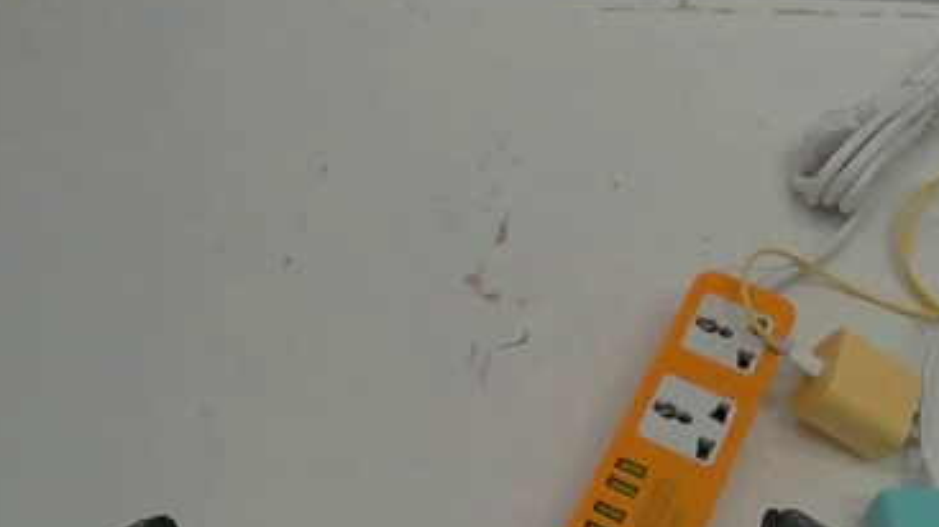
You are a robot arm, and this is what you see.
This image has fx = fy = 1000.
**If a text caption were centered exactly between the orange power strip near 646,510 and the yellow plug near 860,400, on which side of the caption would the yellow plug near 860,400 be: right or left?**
right

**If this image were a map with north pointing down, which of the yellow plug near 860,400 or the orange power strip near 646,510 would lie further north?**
the orange power strip

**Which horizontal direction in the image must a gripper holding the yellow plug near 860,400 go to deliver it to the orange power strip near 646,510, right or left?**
left

